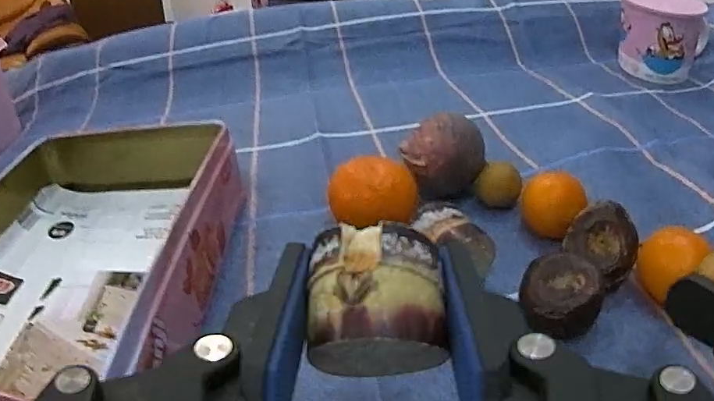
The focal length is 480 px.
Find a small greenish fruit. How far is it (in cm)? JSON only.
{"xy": [497, 182], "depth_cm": 25.3}
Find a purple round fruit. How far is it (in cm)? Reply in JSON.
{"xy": [445, 142], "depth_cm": 25.6}
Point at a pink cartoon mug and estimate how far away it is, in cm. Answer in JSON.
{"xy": [660, 28], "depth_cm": 39.7}
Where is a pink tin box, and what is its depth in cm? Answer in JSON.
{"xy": [212, 242], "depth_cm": 22.0}
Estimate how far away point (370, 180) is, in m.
0.237
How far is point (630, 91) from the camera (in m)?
0.400
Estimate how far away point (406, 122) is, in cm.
36.7
